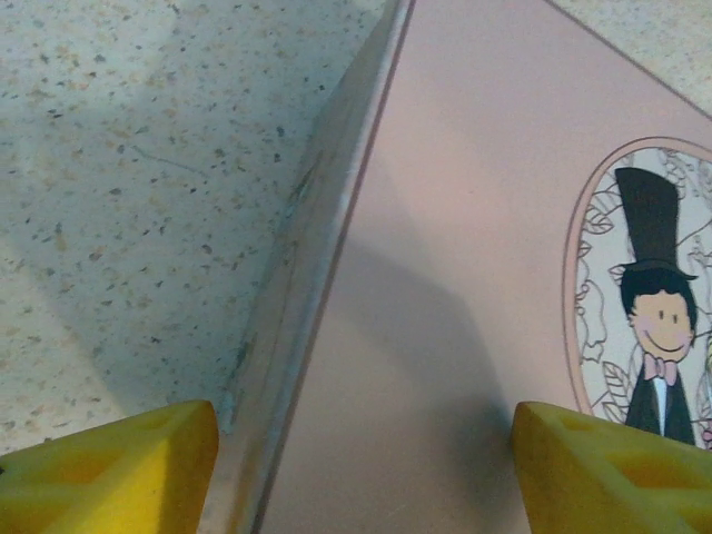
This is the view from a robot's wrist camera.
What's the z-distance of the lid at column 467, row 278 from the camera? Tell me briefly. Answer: Somewhere near 3.9 in.
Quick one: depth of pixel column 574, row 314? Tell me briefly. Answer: It's roughly 4.2 in from the lens.
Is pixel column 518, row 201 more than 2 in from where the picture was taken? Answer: Yes.
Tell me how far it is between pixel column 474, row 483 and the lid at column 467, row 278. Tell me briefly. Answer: About 1.7 in.
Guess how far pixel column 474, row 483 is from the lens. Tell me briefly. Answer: Close to 3.5 in.
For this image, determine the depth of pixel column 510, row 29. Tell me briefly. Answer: 4.5 in from the camera.
